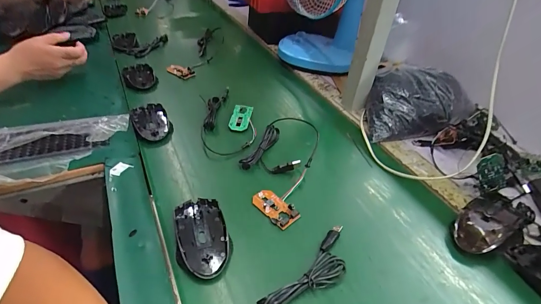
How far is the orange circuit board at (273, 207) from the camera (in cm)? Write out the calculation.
Edge pixels: (259, 191), (292, 223)
Real span ≈ 6.5 cm
Span in the image = √((292 - 259)² + (223 - 191)²) = 46 px
Focal length ≈ 310 px
Distance from the camera = focal length × real span / span in the image = 310 × 6.5 / 46 = 43.8 cm
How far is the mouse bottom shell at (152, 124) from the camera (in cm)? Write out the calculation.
Edge pixels: (131, 122), (169, 122)
Real span ≈ 7.0 cm
Span in the image = 169 - 131 = 38 px
Distance from the camera = focal length × real span / span in the image = 310 × 7.0 / 38 = 57.1 cm
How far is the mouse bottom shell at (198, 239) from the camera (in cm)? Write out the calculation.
Edge pixels: (202, 198), (202, 279)
Real span ≈ 10.2 cm
Span in the image = 279 - 198 = 81 px
Distance from the camera = focal length × real span / span in the image = 310 × 10.2 / 81 = 39.0 cm
